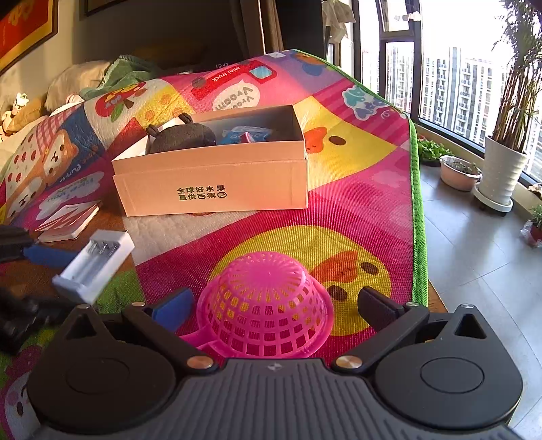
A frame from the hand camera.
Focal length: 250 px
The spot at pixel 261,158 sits 21.5 cm from the camera.
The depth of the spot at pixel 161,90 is 41.2 cm.
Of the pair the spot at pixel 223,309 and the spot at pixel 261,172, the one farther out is the spot at pixel 261,172.
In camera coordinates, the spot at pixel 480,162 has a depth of 142.3 cm.
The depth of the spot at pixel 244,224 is 23.1 cm.
